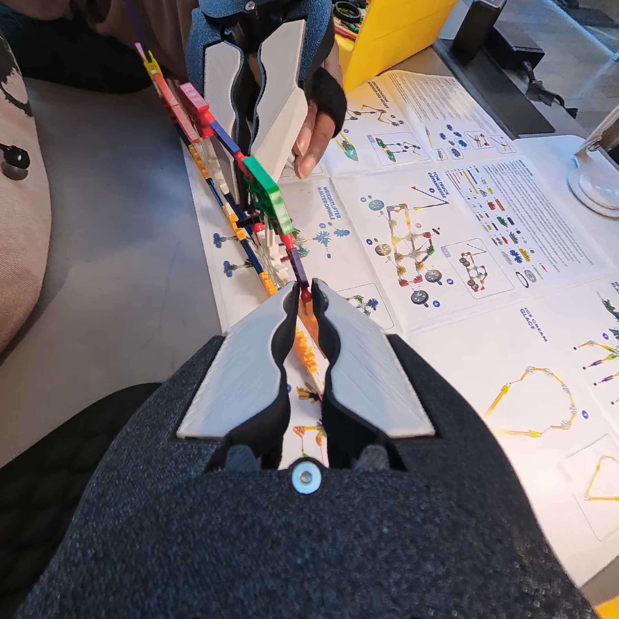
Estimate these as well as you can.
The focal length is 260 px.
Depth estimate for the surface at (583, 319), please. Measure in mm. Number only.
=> 261
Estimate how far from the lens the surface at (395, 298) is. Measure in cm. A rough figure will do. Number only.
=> 24
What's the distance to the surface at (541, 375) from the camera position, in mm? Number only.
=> 228
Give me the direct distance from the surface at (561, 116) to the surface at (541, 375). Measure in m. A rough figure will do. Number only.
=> 0.48
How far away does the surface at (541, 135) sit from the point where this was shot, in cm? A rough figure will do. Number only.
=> 40
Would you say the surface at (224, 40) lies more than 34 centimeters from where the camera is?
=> No.
